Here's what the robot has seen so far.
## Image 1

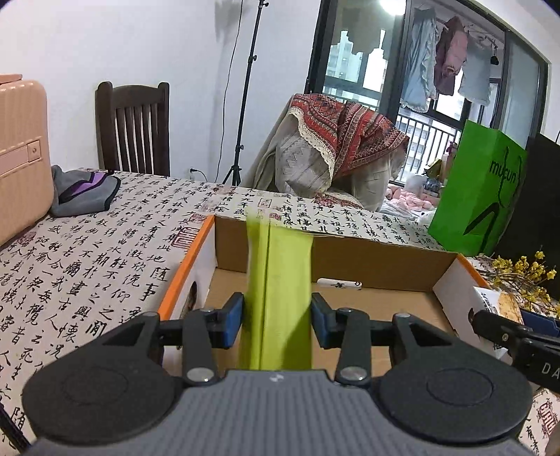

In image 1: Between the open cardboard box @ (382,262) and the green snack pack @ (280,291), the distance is 21.3 centimeters.
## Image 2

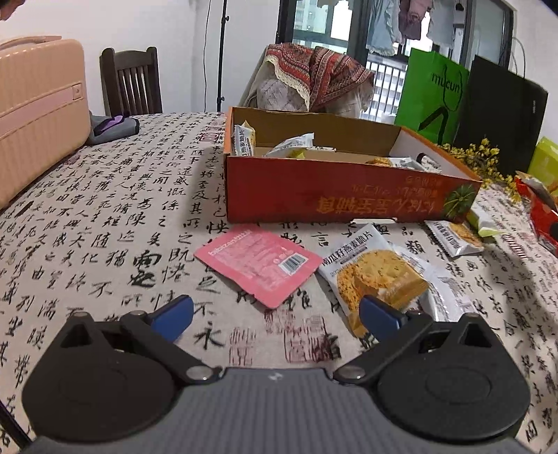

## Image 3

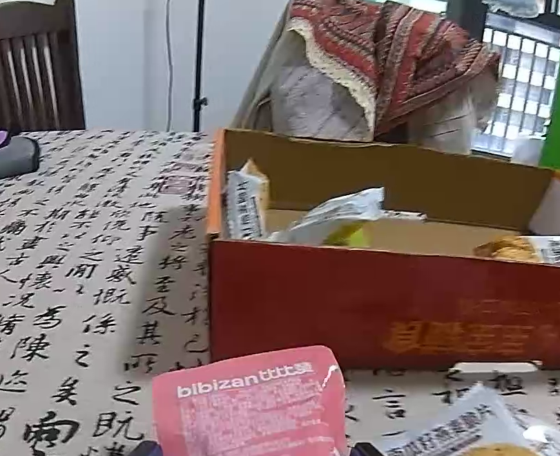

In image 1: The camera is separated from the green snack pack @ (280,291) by 13.3 centimeters.
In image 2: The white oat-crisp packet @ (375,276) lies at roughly 17.3 centimeters from the camera.
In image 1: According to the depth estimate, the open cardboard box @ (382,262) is 30.4 centimeters from the camera.
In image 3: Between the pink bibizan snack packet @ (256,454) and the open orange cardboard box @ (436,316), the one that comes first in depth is the pink bibizan snack packet.
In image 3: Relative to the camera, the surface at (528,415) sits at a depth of 23.3 centimeters.
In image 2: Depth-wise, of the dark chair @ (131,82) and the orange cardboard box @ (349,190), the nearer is the orange cardboard box.
